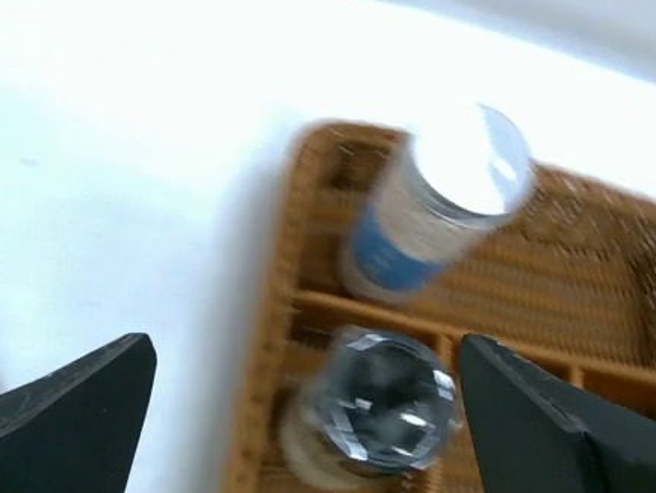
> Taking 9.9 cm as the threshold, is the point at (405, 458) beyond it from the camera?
Yes.
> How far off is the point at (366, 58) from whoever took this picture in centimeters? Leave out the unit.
48.5
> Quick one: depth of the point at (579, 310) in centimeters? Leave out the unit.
41.9
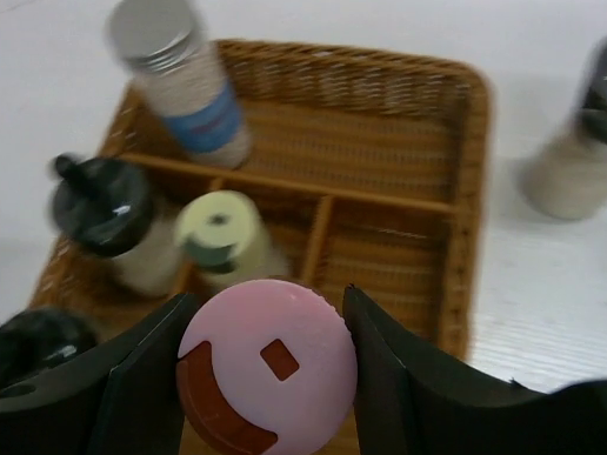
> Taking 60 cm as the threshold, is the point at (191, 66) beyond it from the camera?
No.
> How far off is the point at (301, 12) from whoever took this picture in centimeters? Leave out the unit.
48.6
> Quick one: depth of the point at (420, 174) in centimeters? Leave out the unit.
38.1
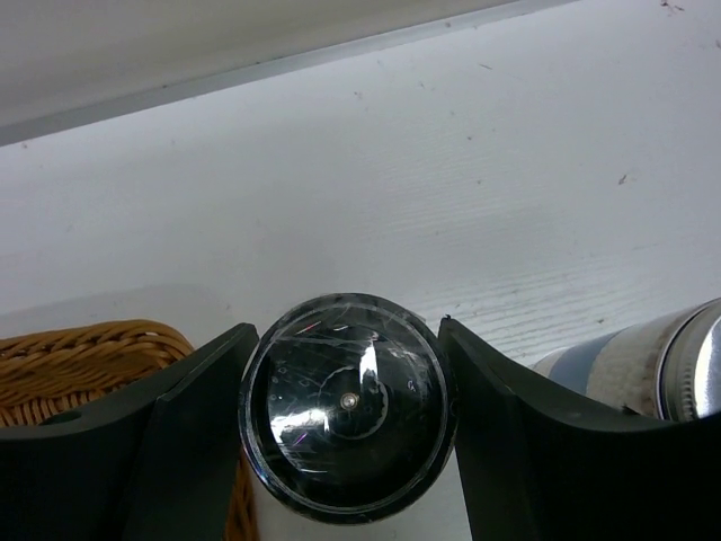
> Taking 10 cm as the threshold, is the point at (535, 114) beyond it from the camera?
Yes.
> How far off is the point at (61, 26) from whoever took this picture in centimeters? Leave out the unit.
28.4
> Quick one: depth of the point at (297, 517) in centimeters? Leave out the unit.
23.5
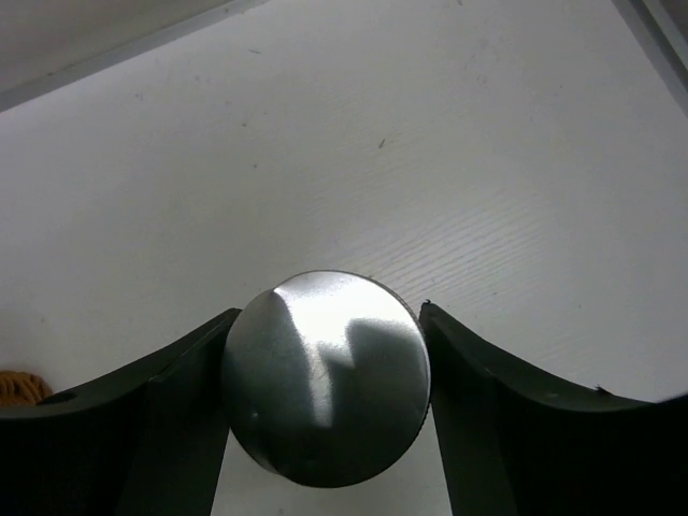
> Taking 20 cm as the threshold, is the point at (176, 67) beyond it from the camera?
Yes.
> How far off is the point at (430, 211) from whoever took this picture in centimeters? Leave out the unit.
27.2
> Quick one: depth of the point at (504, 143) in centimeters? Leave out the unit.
27.7
